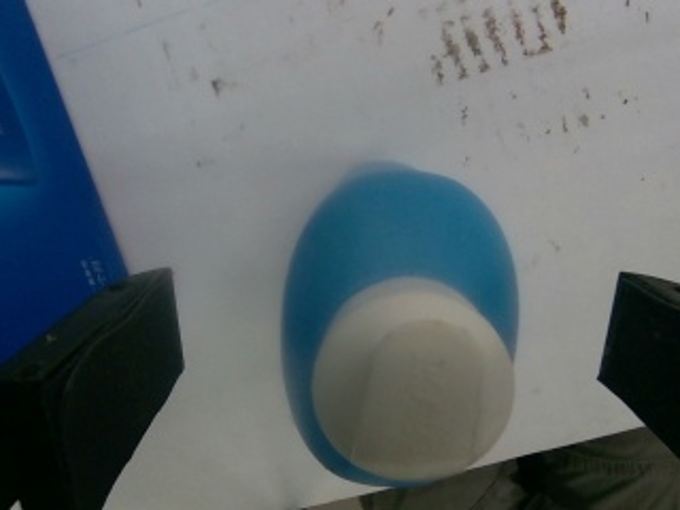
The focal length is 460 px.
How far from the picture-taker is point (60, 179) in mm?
229

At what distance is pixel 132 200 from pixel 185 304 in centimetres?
6.6

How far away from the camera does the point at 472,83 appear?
24.1cm

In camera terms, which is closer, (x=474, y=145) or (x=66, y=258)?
(x=66, y=258)

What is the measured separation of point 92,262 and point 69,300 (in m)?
0.029

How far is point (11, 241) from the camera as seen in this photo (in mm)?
189

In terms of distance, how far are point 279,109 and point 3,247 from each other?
0.466ft

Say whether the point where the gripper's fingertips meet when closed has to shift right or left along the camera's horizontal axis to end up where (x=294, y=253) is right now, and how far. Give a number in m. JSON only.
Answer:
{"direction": "left", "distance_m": 0.035}

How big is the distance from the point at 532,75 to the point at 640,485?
377mm

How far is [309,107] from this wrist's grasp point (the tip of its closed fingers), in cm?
16.1

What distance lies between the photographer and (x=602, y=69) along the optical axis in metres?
0.237

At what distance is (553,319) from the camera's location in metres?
0.265

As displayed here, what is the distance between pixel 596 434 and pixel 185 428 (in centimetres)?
25.1

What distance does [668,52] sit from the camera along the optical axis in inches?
9.24

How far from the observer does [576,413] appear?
10.82 inches

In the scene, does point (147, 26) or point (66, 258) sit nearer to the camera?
point (66, 258)

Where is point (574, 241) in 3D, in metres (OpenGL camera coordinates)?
(0.131, 0.008, -0.255)

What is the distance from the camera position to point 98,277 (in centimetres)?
23.8

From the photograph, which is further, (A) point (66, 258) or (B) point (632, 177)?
(B) point (632, 177)

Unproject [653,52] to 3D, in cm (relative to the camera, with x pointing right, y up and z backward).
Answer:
(16.1, 10.5, -23.5)

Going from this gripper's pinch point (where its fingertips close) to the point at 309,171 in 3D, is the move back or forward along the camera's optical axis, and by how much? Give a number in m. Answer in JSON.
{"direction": "forward", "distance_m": 0.139}

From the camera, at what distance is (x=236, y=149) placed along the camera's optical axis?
25.2cm

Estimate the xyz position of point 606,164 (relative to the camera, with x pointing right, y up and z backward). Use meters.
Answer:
(0.144, 0.049, -0.247)

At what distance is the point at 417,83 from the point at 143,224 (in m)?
0.170

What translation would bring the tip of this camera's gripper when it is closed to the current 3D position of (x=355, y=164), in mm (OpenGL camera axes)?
(-2, 57, -138)
